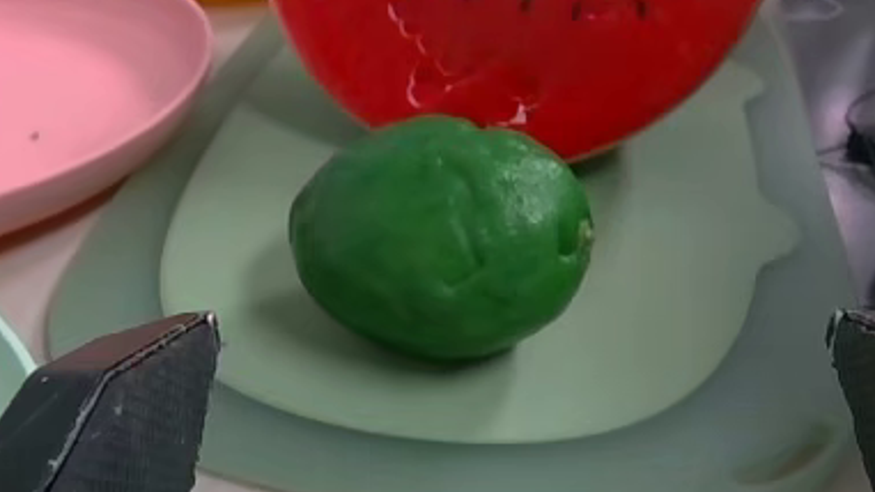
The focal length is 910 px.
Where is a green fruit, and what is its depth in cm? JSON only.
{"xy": [439, 235], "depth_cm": 18.1}
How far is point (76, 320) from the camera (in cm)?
22.1
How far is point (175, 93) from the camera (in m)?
0.302
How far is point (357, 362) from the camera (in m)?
0.212
